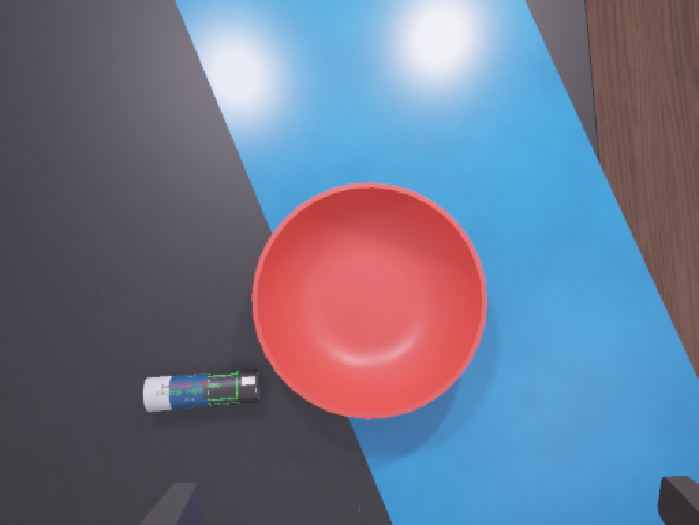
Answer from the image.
The z-distance from the camera to the battery @ [201, 390] is 36.5 cm.
From where the picture was taken, the bowl @ [369, 300] is about 38.9 cm away.
The range from the camera to the spot at pixel [27, 331] is 38.5 cm.
The camera sees the spot at pixel [496, 192] at a depth of 40.1 cm.
The spot at pixel [79, 505] is at a depth of 37.7 cm.
From the lens, the spot at pixel [402, 15] is about 40.9 cm away.
The depth of the spot at pixel [60, 332] is 38.5 cm.
